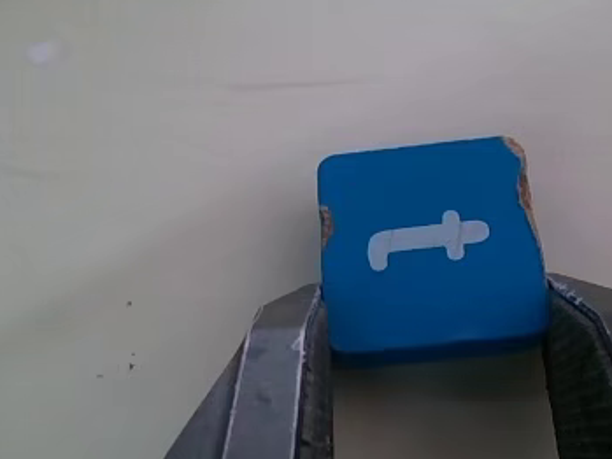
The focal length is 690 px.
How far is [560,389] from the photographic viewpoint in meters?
0.082

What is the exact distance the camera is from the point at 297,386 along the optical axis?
0.070 metres

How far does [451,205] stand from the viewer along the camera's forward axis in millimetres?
99

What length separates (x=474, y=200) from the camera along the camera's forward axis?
0.098 meters

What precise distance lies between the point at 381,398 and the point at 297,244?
0.097 ft

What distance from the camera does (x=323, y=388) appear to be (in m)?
0.081

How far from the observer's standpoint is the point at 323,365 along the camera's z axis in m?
0.084

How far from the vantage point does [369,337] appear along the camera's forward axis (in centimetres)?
9.2

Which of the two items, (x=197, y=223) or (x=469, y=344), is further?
(x=197, y=223)

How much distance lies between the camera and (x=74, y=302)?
11.7 cm

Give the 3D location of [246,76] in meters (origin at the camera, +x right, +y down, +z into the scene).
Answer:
(-0.011, -0.029, 0.134)

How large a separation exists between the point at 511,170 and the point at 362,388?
1.56 inches

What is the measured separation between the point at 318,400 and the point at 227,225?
4.9 centimetres

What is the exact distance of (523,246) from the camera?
9.4 centimetres

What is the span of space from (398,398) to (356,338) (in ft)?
0.057

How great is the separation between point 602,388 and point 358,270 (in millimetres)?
38

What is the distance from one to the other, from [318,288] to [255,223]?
2.6 cm

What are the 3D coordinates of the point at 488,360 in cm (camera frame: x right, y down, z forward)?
(2.8, 2.0, 10.4)

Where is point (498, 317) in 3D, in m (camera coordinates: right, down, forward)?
(0.026, 0.012, 0.090)
